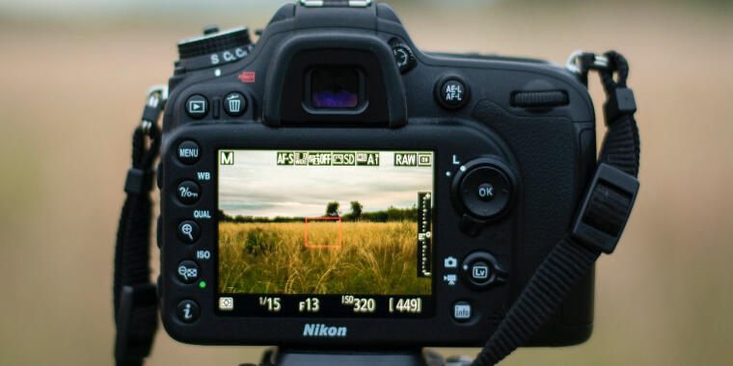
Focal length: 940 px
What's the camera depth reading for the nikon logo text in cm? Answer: Approximately 29.2cm.
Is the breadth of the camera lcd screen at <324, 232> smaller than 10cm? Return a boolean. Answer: True
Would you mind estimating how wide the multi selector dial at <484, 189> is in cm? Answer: Approximately 1.9cm.
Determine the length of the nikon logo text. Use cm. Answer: Approximately 1.3cm.
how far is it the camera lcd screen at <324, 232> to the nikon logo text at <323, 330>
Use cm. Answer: Approximately 3.1cm.
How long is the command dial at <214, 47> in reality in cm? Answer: Approximately 2.3cm.
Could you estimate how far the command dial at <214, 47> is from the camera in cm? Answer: Approximately 29.5cm.
